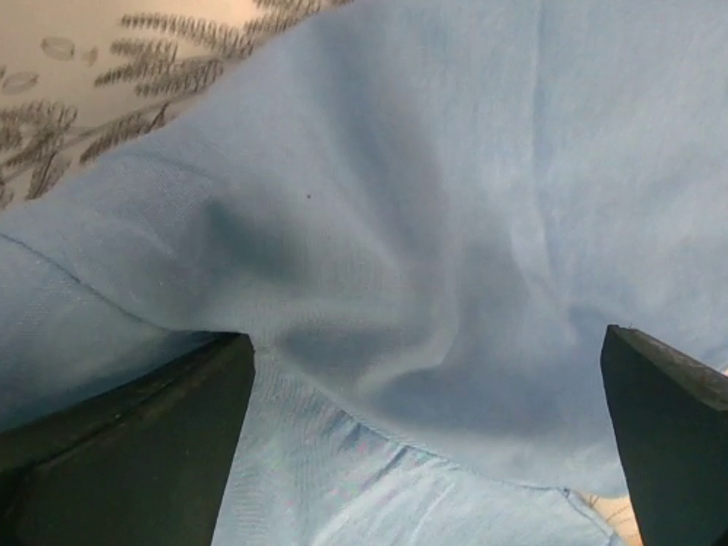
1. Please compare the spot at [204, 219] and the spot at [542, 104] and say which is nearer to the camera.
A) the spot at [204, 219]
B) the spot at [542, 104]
A)
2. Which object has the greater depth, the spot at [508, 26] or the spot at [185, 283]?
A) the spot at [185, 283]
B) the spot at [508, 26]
B)
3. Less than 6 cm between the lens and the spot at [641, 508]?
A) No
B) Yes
A)
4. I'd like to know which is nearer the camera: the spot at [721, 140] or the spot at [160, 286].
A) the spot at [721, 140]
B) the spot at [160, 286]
B)
